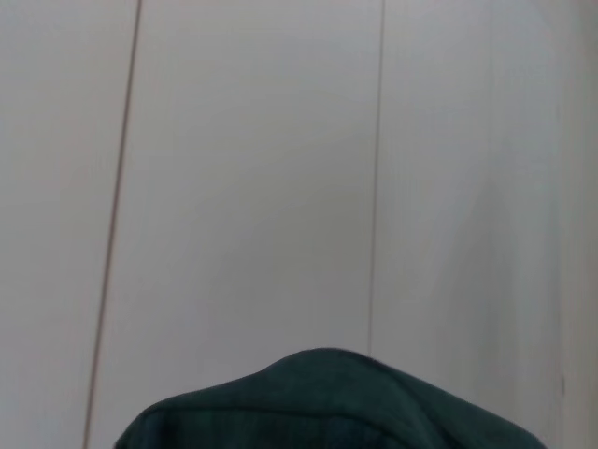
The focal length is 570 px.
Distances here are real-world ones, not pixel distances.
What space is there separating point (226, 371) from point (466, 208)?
583 millimetres

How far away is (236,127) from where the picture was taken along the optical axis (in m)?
0.597

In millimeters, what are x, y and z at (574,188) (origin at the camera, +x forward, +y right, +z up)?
(1452, 710, 98)

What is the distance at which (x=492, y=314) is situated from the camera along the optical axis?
40.57 inches

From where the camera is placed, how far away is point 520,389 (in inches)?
43.21

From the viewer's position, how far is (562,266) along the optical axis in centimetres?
133.9

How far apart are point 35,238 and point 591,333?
1444mm

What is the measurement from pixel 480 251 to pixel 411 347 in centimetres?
28.4

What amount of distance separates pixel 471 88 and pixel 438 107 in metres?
0.140

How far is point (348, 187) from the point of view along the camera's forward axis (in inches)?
29.07

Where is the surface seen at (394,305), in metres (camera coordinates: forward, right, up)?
(0.797, 0.142, -0.109)

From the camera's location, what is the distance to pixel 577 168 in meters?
1.484

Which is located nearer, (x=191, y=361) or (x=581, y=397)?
(x=191, y=361)

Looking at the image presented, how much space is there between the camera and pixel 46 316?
1.427 ft

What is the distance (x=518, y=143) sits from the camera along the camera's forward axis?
3.880 ft

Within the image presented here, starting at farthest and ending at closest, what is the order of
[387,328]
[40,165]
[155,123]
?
1. [387,328]
2. [155,123]
3. [40,165]

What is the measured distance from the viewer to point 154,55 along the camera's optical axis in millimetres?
526

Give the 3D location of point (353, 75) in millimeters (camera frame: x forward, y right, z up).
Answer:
(765, 81, 204)

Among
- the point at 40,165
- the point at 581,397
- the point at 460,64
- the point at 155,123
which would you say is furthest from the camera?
the point at 581,397

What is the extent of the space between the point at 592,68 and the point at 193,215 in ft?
5.063

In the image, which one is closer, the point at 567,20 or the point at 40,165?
the point at 40,165

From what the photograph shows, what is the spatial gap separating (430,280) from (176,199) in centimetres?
48.1
